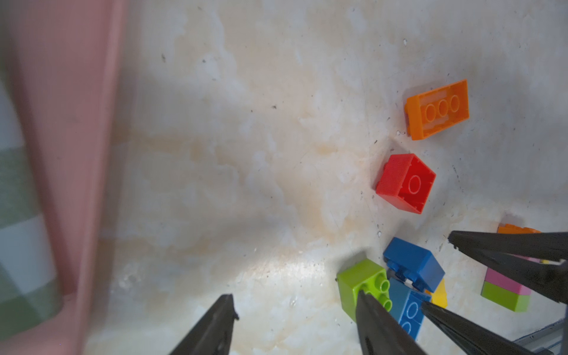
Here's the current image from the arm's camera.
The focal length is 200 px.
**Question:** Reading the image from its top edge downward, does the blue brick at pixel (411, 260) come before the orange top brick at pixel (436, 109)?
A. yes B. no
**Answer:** B.

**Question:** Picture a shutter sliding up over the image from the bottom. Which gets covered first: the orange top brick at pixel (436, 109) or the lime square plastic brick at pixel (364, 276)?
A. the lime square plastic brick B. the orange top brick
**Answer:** A.

